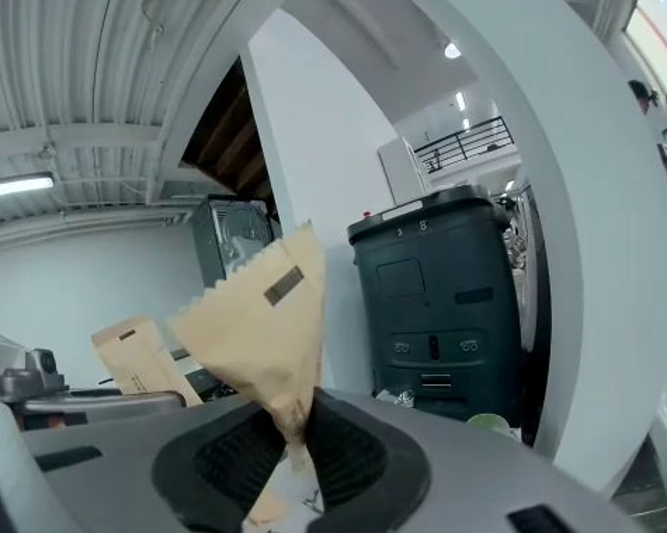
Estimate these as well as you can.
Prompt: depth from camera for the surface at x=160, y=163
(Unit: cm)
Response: Around 160.9 cm

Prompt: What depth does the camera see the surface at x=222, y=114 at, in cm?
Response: Around 148.5 cm

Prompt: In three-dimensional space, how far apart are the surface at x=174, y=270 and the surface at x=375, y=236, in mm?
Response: Around 3084 mm

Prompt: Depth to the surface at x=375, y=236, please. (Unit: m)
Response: Around 0.770 m

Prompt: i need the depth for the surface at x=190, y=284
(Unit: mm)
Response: Around 2727 mm

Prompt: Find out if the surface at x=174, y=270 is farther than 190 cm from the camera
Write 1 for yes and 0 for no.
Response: 1

